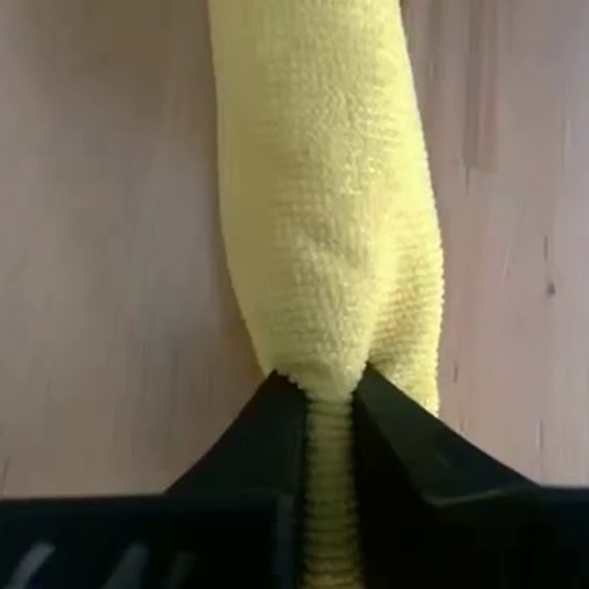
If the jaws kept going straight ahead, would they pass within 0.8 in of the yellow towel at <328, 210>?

No

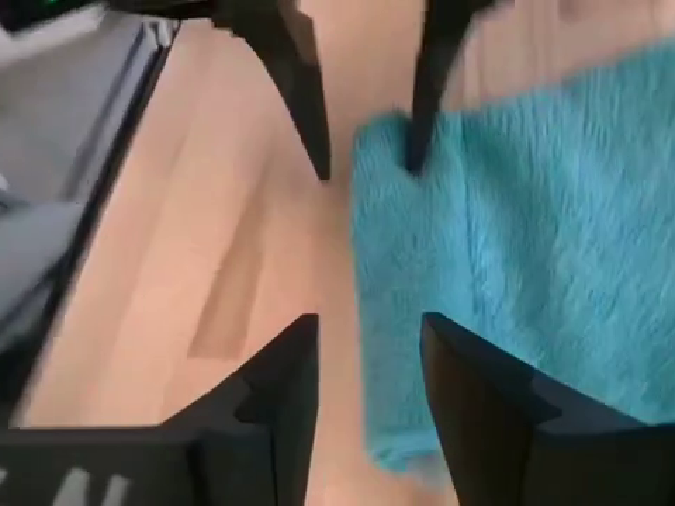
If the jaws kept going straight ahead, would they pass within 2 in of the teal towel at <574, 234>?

No

